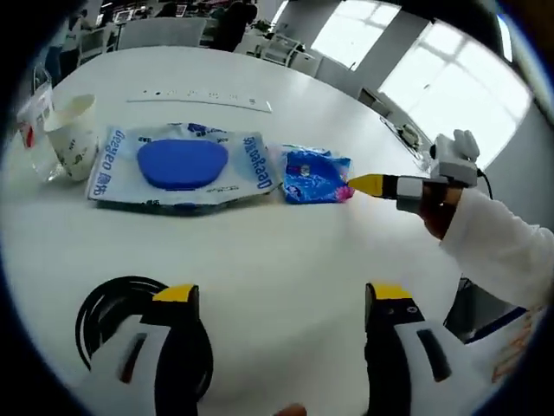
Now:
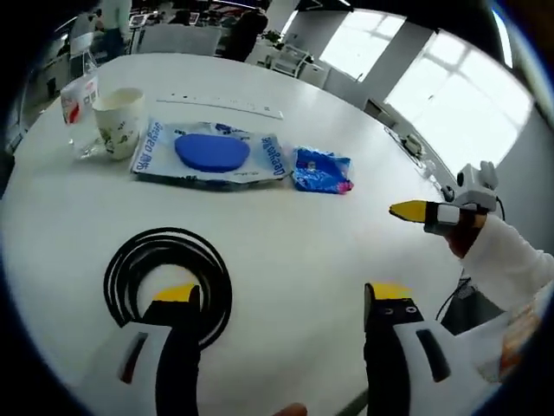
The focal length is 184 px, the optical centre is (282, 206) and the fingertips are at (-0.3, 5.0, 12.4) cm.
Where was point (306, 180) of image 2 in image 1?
[299, 190]
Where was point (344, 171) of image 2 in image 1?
[343, 173]
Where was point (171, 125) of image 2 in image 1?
[135, 131]
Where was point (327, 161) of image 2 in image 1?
[324, 163]
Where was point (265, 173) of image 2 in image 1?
[247, 187]
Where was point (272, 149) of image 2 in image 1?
[255, 153]
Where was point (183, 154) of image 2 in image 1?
[146, 170]
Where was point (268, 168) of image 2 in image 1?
[251, 178]
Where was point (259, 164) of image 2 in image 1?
[240, 172]
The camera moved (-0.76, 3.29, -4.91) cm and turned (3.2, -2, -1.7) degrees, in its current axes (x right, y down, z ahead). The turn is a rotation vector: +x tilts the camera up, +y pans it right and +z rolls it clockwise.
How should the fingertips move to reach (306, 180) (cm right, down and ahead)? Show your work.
Same point in image 1: (299, 190)
Lens distortion: small
Without the rotation = (299, 190) rotated by (-3.2, 2, 1.7) degrees = (306, 201)
Shift in y = 201 - 180 = 21 px
Pixels from centre = 201 - 206 = -5 px
Depth = (focal length × move down - pixels from centre × move ahead) / shift = (184 × 3.29 - (-5) × (-4.91)) / 21 = (605.36 - 24.55) / 21 = 580.81 / 21 = 27.7 cm
Right of the camera ≈ 3.8 cm
Down from the camera ≈ -3.9 cm
Offset = (right, down, depth) - fingertips = (3.8, -3.9, 27.7) - (-0.3, 5.0, 12.4) = (4.1, -8.9, 15.3) cm
Would closing now pinch that exact spot? no
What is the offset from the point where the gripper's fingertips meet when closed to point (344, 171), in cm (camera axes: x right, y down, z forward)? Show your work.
Same point in image 1: (343, 173)
Lens distortion: too large to triangulate
Depth by eye ≈ 33.0 cm
Right of the camera ≈ 12.0 cm
Down from the camera ≈ -6.6 cm
Offset = (right, down, depth) - fingertips = (12.0, -6.6, 33.0) - (-0.3, 5.0, 12.4) = (12.3, -11.6, 20.6) cm
Would closing now pinch that exact spot? no
